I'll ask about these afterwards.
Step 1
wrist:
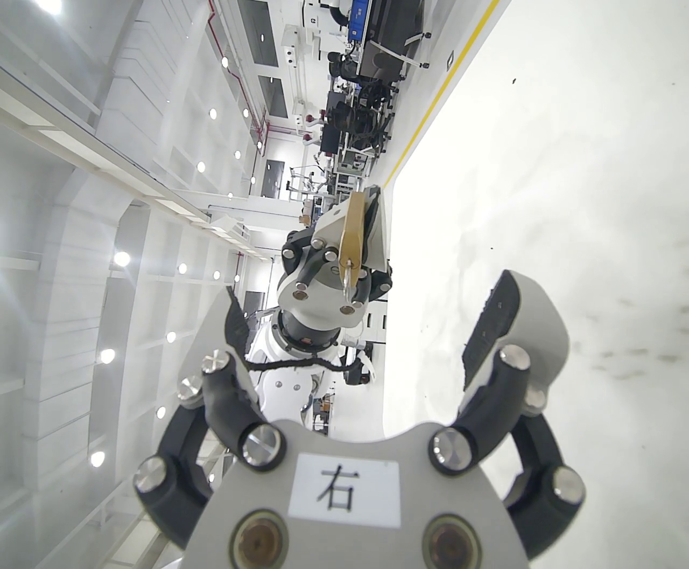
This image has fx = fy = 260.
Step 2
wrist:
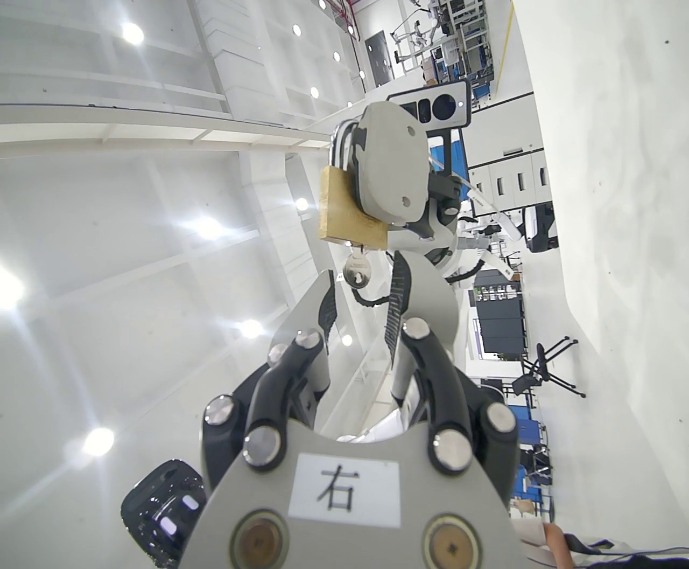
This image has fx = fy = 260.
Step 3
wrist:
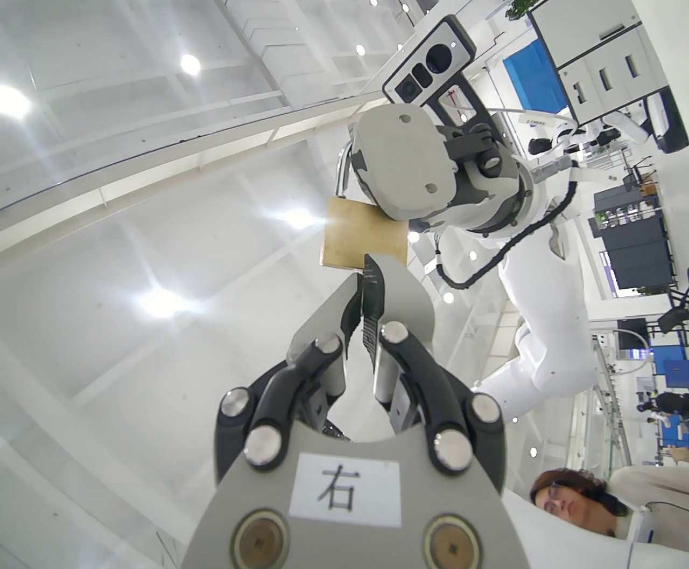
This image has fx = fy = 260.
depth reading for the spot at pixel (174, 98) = 3107 millimeters
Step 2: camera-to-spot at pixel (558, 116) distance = 335 millimeters
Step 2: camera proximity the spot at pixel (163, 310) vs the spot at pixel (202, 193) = the spot at pixel (163, 310)
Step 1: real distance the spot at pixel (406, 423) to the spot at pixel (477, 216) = 363 millimeters
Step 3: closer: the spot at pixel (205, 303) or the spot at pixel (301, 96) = the spot at pixel (205, 303)
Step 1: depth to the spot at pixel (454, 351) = 301 millimeters
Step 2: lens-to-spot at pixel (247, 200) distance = 3460 millimeters
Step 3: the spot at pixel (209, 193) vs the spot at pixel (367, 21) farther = the spot at pixel (367, 21)
